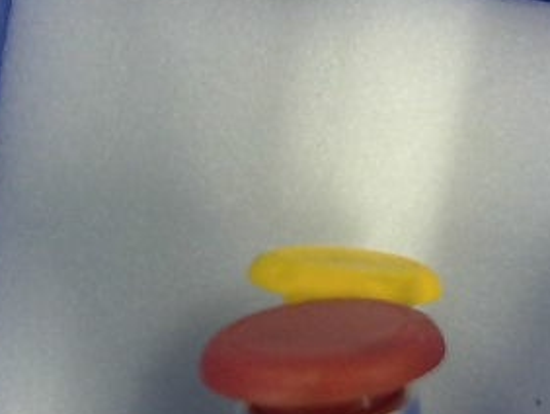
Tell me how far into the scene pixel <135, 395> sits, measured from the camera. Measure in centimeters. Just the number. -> 20.8
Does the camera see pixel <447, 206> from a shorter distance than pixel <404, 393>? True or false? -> False.
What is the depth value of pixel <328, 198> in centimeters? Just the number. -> 20.7
